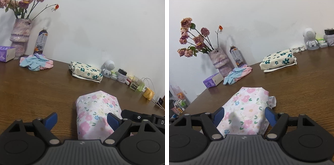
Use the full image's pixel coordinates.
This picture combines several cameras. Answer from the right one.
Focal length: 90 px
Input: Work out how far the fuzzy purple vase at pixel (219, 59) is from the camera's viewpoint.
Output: 68.9 centimeters.
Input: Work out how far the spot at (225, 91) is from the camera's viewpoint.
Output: 47.8 centimeters.
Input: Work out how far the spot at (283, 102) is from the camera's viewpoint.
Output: 22.9 centimeters.
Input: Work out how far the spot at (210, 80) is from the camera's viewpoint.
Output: 62.9 centimeters.
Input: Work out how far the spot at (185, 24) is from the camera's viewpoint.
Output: 39.6 centimeters.
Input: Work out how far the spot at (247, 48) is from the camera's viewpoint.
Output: 68.5 centimeters.
